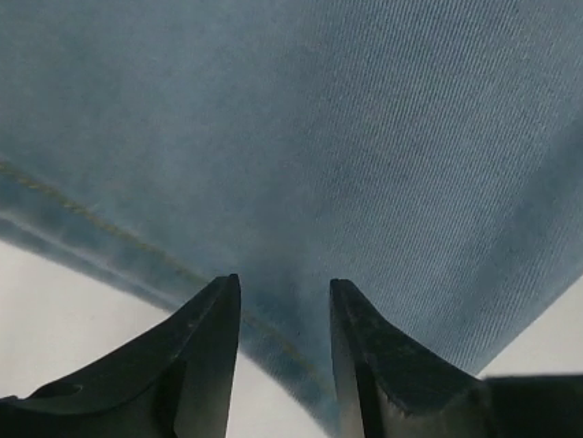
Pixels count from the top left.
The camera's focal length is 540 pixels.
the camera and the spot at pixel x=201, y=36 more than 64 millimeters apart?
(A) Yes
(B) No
(A)

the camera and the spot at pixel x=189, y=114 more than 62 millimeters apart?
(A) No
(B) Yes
(B)

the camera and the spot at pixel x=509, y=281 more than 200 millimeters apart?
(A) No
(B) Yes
(A)

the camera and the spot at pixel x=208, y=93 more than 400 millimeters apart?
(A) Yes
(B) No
(B)

